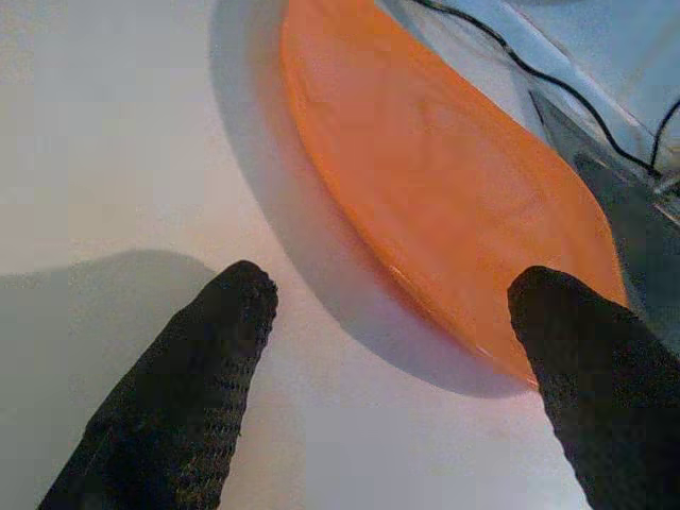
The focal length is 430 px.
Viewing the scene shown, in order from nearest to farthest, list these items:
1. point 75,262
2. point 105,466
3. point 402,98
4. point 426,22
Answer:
point 105,466, point 75,262, point 402,98, point 426,22

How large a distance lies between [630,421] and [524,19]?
0.530m

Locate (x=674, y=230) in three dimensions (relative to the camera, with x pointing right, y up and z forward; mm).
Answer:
(433, 38, 553)

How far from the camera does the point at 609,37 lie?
0.485 m

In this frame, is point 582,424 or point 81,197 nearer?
point 582,424

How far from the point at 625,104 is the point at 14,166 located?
649 mm

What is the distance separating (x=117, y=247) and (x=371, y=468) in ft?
0.288

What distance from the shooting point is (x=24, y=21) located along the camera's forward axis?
0.124 meters

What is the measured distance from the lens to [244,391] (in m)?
0.087

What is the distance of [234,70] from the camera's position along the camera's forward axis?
16.9 cm

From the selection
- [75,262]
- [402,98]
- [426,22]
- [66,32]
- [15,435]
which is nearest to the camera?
[15,435]

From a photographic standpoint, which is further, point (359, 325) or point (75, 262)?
point (359, 325)

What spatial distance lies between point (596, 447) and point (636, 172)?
64.3cm

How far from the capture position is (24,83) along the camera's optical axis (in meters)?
0.114

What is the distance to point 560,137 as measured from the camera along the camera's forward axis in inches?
17.53

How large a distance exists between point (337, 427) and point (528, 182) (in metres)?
0.202

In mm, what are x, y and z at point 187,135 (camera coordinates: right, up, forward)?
(-51, 40, 139)

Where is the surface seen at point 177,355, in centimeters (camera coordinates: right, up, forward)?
(-2.6, -1.5, 6.7)

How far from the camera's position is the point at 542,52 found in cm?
49.5

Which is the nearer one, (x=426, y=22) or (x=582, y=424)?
(x=582, y=424)

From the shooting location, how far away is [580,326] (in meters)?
0.078

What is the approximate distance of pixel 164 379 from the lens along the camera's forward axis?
0.207ft

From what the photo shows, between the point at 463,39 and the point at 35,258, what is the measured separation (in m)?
0.431
